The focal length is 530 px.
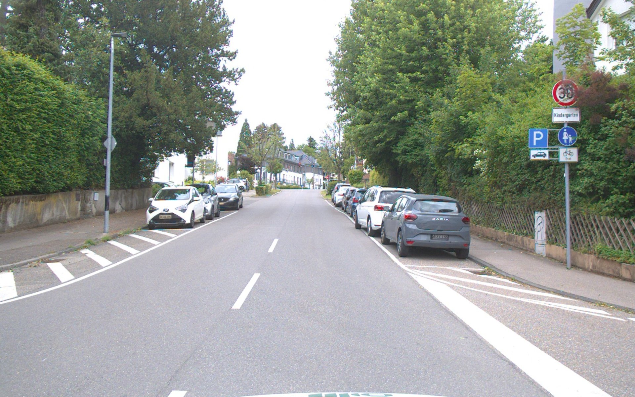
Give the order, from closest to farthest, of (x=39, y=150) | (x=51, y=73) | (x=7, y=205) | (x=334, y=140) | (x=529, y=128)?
1. (x=529, y=128)
2. (x=7, y=205)
3. (x=39, y=150)
4. (x=51, y=73)
5. (x=334, y=140)

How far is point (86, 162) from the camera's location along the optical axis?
22.4 m

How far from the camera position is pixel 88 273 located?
32.7ft

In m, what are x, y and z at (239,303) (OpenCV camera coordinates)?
(-1.18, 1.46, 7.55)

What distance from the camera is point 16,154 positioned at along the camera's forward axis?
14925 mm

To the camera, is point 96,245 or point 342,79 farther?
point 342,79

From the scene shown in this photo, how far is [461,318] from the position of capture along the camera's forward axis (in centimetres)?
692

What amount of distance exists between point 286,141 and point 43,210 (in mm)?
53484

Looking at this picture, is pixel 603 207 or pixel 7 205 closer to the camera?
pixel 603 207

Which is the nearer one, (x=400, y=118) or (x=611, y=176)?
(x=611, y=176)

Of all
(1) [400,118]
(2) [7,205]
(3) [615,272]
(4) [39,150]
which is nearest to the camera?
(3) [615,272]

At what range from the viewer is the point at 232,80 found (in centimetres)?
3045

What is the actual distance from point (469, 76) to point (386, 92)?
6.65m

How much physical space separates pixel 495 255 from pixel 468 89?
9.55 meters

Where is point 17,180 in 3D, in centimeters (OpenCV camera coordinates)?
(-882, -42, 1541)

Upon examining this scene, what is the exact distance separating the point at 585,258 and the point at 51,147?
15.8 m

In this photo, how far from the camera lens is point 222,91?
2936 cm

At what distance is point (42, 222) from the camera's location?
17.7m

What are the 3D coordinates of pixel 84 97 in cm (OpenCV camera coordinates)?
(-857, -335, 1924)

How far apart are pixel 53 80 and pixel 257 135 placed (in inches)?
1504

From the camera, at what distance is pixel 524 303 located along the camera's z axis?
8192mm

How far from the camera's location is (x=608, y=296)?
8744 mm

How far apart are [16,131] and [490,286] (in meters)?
13.0
